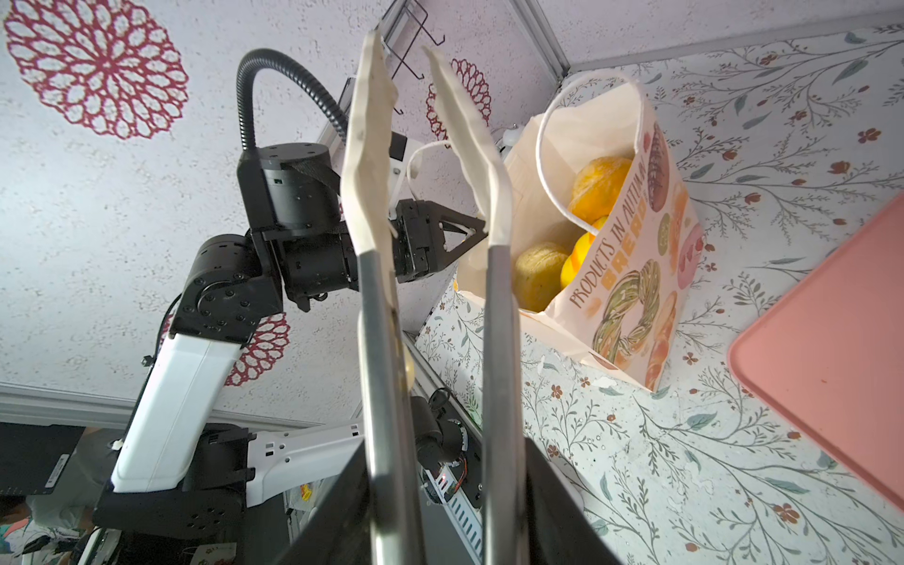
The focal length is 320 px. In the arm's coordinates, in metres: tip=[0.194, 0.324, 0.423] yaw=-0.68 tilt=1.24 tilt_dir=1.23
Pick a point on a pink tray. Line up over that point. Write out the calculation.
Pink tray: at (817, 358)
Spot straight below the gripper: (719, 499)
Error right in the image ≈ 0.130 m
Error up in the image ≈ 0.105 m
Image right, in the arm's axes = (cos(yaw), sin(yaw)) = (cos(-0.68), sin(-0.68)) = (0.778, -0.629)
Image up, in the arm's axes = (-sin(yaw), cos(yaw)) = (0.629, 0.778)
Move = error right × image right + error up × image up = 0.130 × (0.778, -0.629) + 0.105 × (0.629, 0.778) = (0.167, 0.000) m
Target = tip + move = (0.194, 0.324) + (0.167, 0.000) = (0.361, 0.324) m
Distance to move = √(0.167² + 0.000²) = 0.167 m
Lined up before the move (within 0.02 m)? 0.167 ≥ 0.02, so no
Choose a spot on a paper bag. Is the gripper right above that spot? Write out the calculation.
Paper bag: at (610, 318)
Spot straight below the gripper: (719, 499)
Error right in the image ≈ 0.004 m
Error up in the image ≈ 0.123 m
Image right, in the arm's axes = (cos(yaw), sin(yaw)) = (cos(-0.68), sin(-0.68)) = (0.778, -0.629)
Image up, in the arm's axes = (-sin(yaw), cos(yaw)) = (0.629, 0.778)
Move = error right × image right + error up × image up = 0.004 × (0.778, -0.629) + 0.123 × (0.629, 0.778) = (0.080, 0.093) m
Target = tip + move = (0.194, 0.324) + (0.080, 0.093) = (0.274, 0.417) m
Distance to move = √(0.080² + 0.093²) = 0.123 m
Lined up (within 0.02 m)? 0.123 ≥ 0.02, so no
